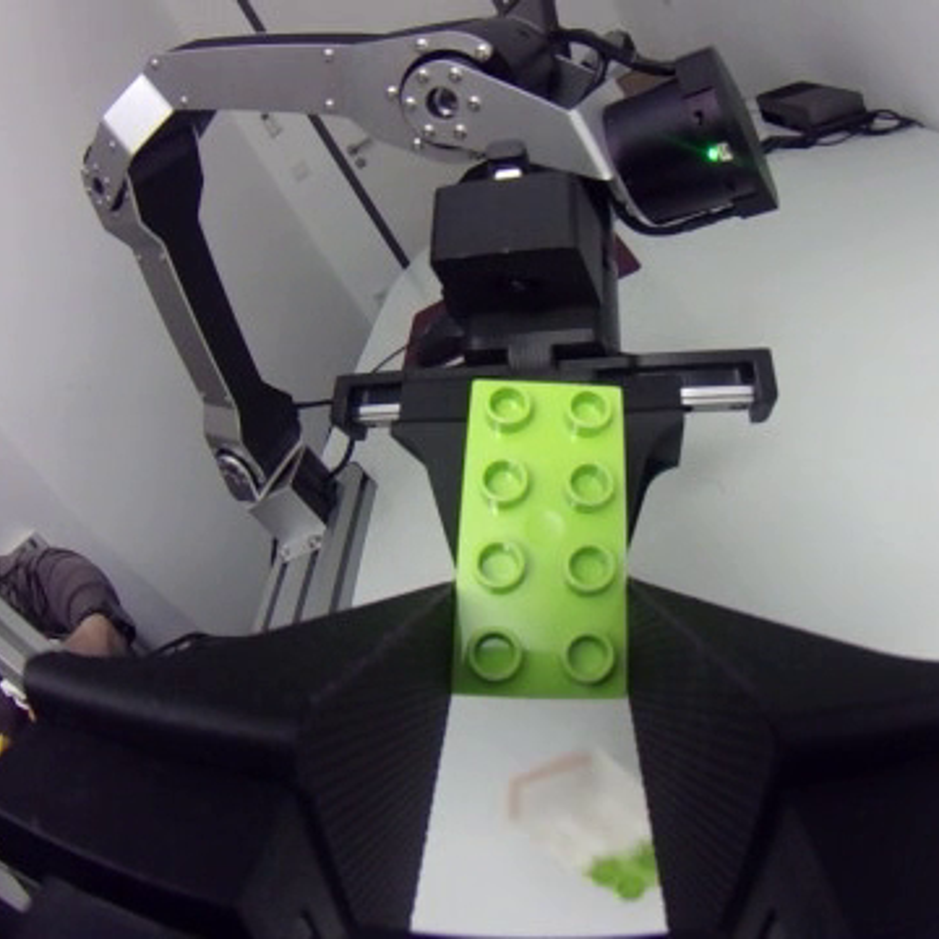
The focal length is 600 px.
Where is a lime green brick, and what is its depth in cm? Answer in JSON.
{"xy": [546, 504], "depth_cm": 11.8}
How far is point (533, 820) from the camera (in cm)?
27.1
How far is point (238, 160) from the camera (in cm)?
223.1
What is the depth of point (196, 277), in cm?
37.4
